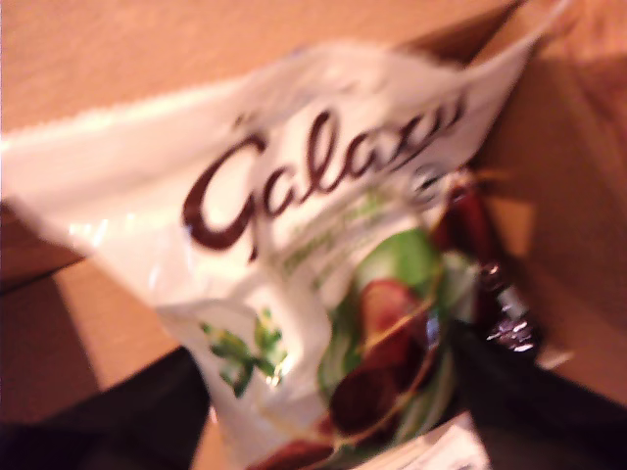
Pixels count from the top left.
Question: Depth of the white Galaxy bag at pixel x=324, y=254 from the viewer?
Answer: That's 10.8 cm.

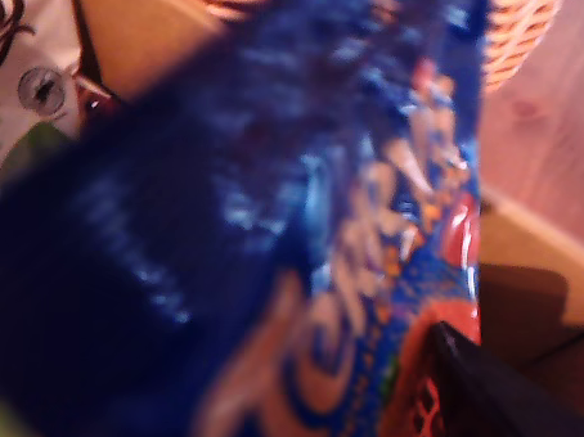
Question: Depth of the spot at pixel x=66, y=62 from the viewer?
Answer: That's 17.9 cm.

